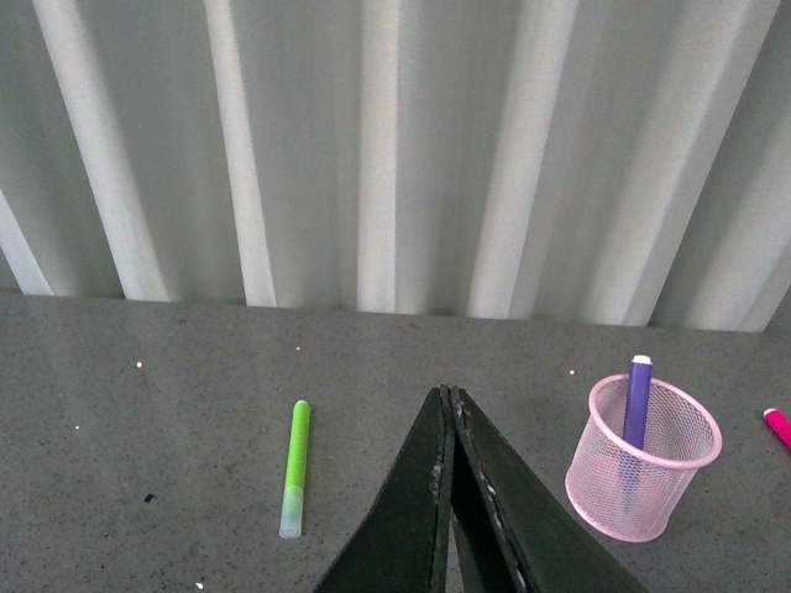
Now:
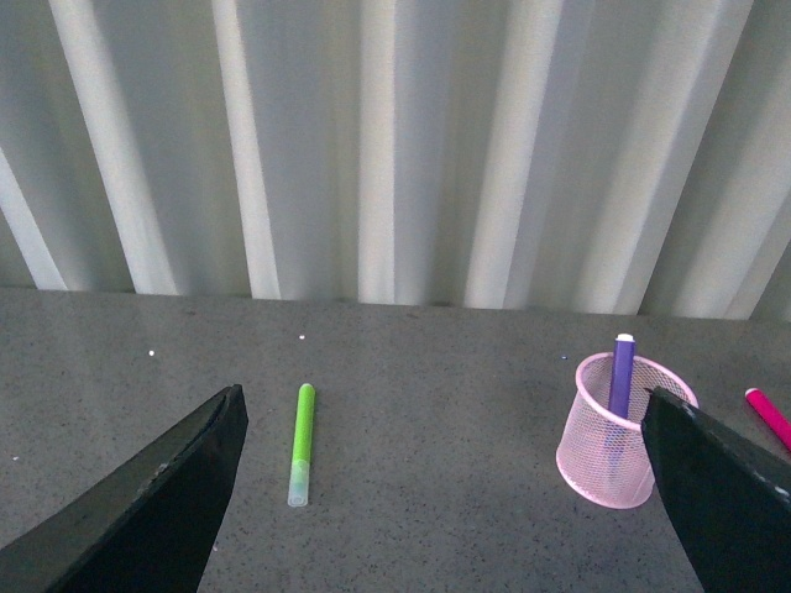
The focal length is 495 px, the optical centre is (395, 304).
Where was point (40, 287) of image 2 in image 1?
[24, 291]
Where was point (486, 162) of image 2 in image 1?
[493, 166]
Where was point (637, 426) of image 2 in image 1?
[655, 459]
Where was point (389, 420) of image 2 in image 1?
[389, 441]
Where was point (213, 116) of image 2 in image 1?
[205, 116]
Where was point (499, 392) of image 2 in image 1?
[505, 410]
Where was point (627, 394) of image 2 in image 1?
[643, 421]
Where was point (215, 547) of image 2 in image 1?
[200, 584]
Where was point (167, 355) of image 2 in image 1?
[155, 367]
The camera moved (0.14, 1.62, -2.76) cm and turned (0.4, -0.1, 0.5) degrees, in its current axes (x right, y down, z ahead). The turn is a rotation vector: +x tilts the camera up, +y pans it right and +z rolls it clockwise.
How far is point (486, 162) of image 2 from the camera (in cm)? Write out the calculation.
Match in image 1: (493, 166)
Lens distortion: small
With the camera's turn undone = (493, 166) rotated by (-0.4, 0.1, -0.5) degrees = (493, 169)
Shift in x = 493 - 486 = 7 px, too small to triangulate
Estimated depth: about 57.9 cm
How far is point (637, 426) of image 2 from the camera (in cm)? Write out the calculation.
Match in image 1: (655, 459)
Lens distortion: small
With the camera's turn undone = (655, 459) rotated by (-0.4, 0.1, -0.5) degrees = (658, 461)
Shift in y = 461 - 426 = 35 px
Pixels from centre = 461 - 304 = 157 px
Depth = (focal length * move down - pixels from centre * move ahead) / shift = (495 * 1.62 - 157 * (-2.76)) / 35 = (801.9 - (-433.32)) / 35 = 1235.22 / 35 = 35.3 cm
